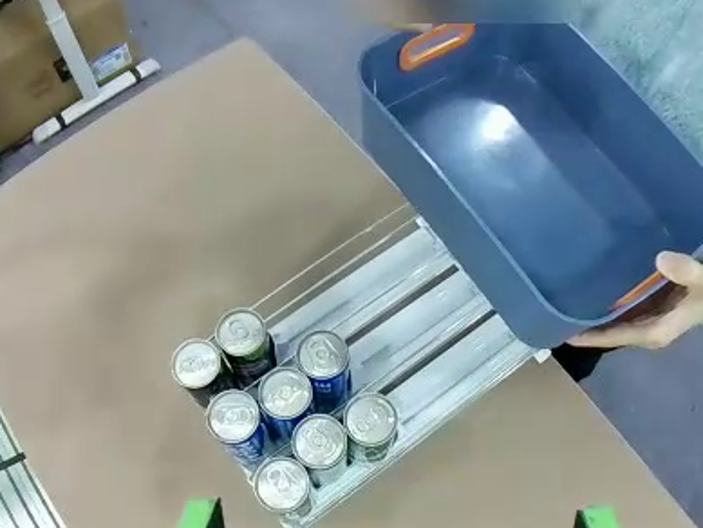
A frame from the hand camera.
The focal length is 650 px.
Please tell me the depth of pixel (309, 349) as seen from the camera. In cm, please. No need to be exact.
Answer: About 63 cm.
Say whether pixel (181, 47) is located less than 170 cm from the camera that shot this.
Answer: No.
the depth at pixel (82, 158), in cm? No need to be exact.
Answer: 91 cm, roughly.
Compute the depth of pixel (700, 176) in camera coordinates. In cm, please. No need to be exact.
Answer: It's 50 cm away.
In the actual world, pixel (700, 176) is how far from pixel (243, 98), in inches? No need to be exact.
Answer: roughly 26 in
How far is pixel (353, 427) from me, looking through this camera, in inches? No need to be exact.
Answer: The depth is 23 in.
